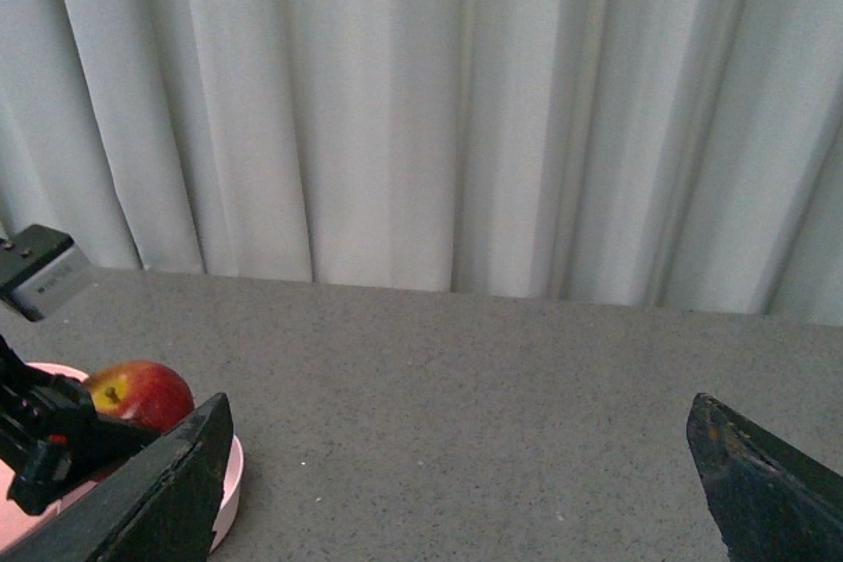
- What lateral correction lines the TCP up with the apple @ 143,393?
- Probably 6.7 in left.
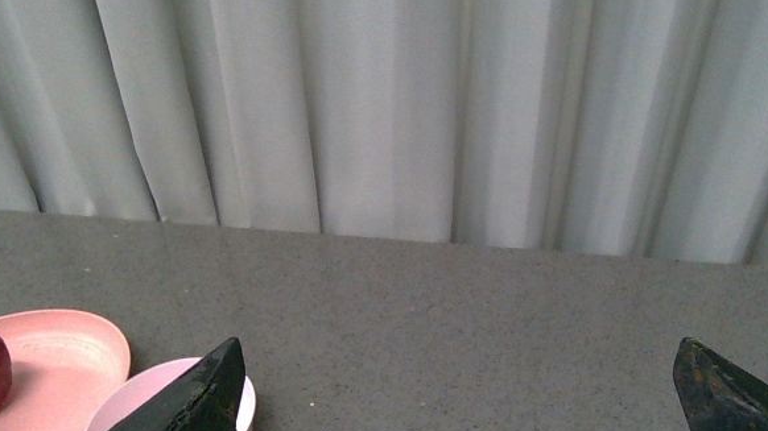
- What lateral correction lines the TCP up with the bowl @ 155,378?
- Probably 8.3 in left.
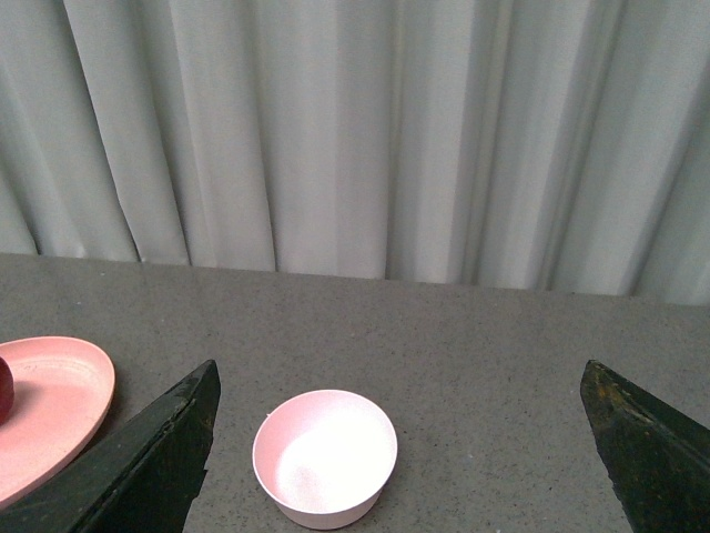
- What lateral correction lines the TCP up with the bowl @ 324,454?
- Probably 1.5 in left.
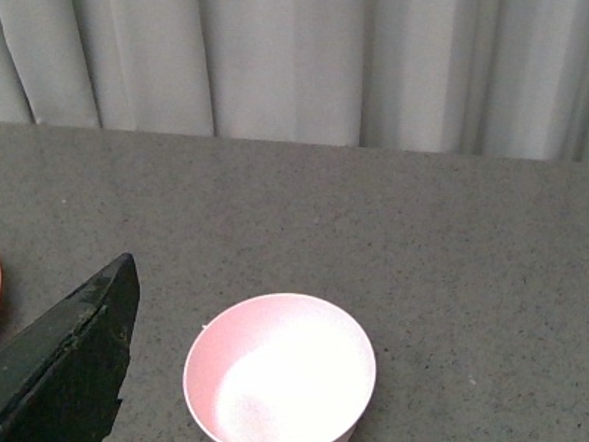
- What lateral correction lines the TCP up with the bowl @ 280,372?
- Probably 1.4 in left.
